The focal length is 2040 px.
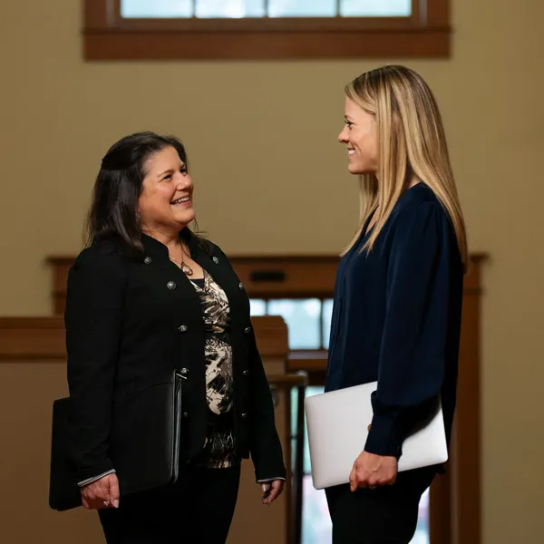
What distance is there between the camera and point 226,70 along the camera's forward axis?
11.1m

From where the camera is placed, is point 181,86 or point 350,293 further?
point 181,86

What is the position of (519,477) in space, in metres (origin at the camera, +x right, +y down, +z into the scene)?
(1.38, 1.15, 11.43)

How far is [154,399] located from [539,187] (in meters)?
7.58

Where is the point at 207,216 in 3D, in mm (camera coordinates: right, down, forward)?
(-350, -301, 11028)

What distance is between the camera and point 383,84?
376cm

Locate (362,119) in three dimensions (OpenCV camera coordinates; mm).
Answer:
(168, -284, 3798)

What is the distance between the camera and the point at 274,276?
11.2 metres

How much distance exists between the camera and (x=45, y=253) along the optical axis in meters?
11.1

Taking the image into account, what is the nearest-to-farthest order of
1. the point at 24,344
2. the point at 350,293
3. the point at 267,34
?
the point at 350,293 → the point at 24,344 → the point at 267,34

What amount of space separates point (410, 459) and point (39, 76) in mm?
7771

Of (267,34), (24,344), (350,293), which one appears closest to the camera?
(350,293)

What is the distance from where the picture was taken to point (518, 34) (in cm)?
1121

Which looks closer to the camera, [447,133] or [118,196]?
[118,196]

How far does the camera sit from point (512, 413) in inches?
446

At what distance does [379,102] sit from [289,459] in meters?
3.09

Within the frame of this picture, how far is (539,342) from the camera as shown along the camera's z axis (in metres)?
11.3

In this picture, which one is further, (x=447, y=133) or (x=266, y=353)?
(x=447, y=133)

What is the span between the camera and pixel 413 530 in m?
3.84

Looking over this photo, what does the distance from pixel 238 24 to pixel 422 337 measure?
7659mm

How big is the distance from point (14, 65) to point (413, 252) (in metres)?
7.80

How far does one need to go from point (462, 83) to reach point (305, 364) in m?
1.86

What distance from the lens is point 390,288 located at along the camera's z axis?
361 centimetres
